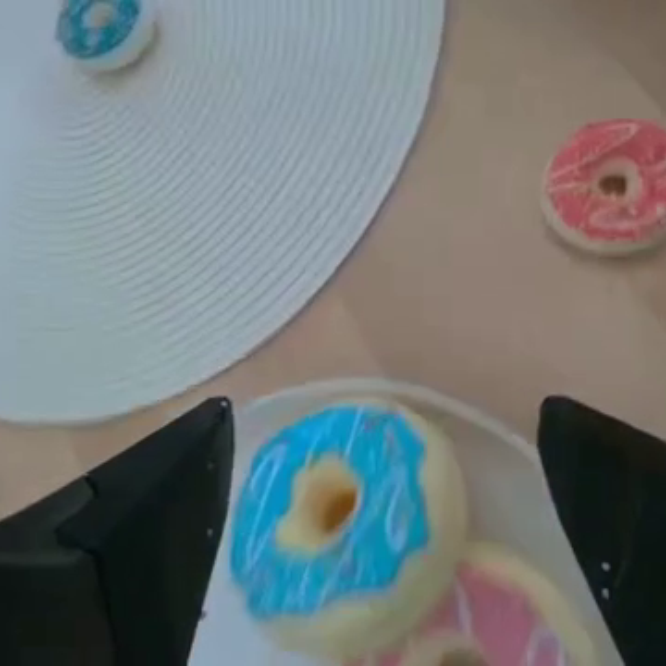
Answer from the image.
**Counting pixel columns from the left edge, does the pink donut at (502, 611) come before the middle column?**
No

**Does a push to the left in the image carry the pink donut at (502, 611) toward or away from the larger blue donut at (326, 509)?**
Toward

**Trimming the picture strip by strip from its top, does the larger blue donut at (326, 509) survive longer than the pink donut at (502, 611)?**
No

